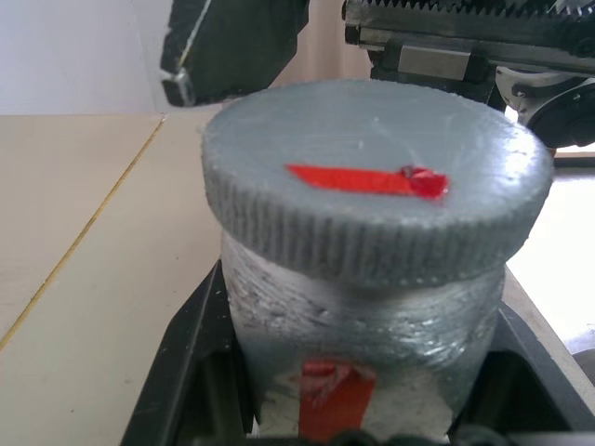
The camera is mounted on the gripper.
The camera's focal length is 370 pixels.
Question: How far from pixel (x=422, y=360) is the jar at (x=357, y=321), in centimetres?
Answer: 1.2 cm.

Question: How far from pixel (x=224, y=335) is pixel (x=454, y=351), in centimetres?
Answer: 3.7 cm.

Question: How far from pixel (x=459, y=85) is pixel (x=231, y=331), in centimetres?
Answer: 8.3 cm.

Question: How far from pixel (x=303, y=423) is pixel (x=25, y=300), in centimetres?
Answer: 29.6 cm.

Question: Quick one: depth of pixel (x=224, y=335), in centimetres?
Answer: 6.2 cm.

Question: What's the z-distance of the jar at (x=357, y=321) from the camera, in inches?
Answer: 2.1 in.

